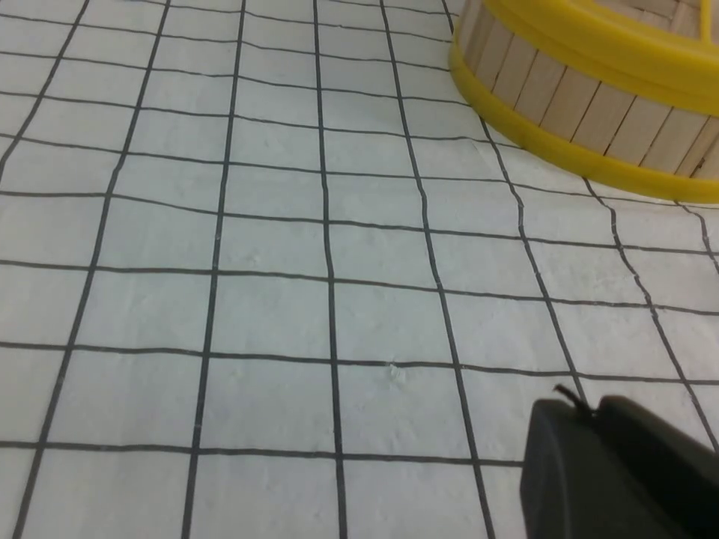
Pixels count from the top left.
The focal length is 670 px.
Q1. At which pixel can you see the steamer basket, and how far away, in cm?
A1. [616, 123], 36.3 cm

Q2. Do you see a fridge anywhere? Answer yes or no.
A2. no

